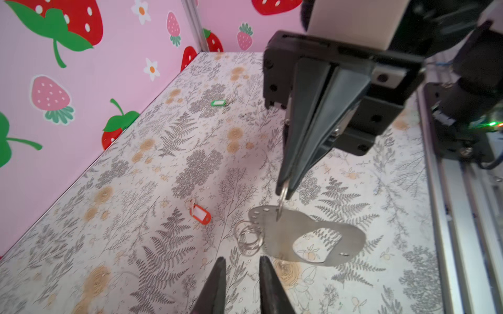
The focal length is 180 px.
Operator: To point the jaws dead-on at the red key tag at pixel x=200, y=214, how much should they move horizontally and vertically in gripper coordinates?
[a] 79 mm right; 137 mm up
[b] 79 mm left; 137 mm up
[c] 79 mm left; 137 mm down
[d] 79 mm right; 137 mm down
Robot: c
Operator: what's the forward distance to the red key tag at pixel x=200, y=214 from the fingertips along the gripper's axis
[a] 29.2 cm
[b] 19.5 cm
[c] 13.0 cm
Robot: b
